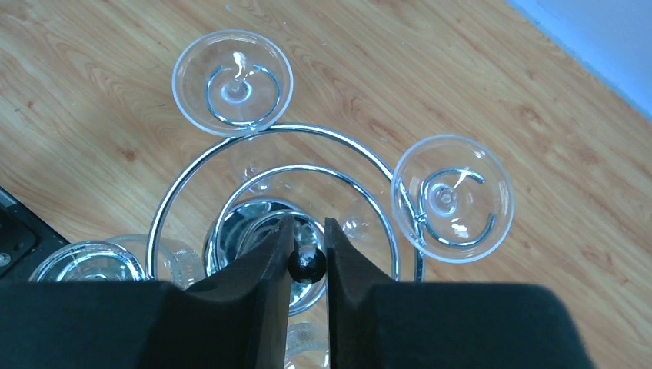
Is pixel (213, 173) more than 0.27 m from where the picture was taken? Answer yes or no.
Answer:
Yes.
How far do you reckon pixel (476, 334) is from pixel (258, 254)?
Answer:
Estimated: 0.076 m.
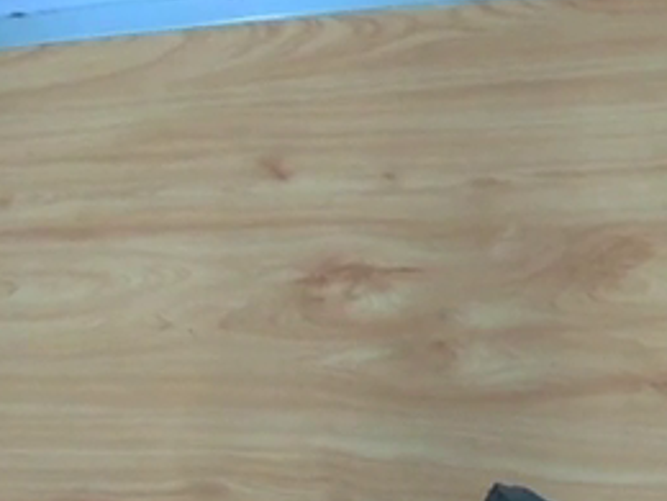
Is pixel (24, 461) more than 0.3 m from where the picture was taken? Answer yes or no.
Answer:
Yes.
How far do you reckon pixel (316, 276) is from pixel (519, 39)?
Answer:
Estimated: 0.150 m.
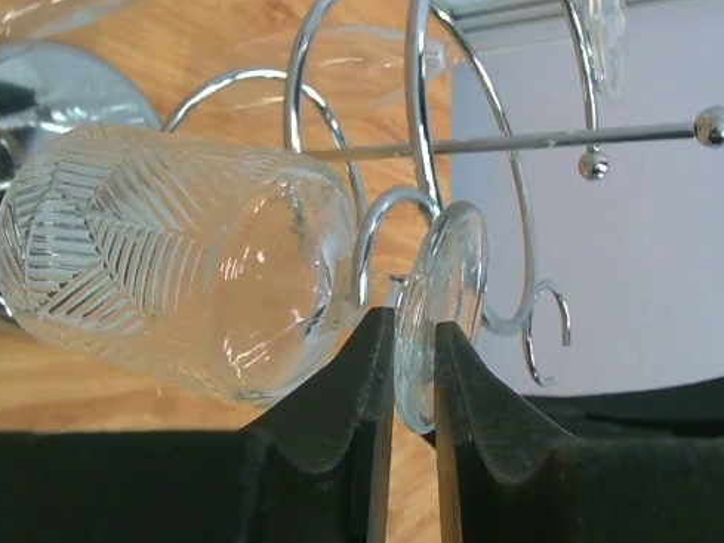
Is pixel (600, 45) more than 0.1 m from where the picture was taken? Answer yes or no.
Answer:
Yes.
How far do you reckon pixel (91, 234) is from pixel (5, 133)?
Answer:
Estimated: 0.159 m.
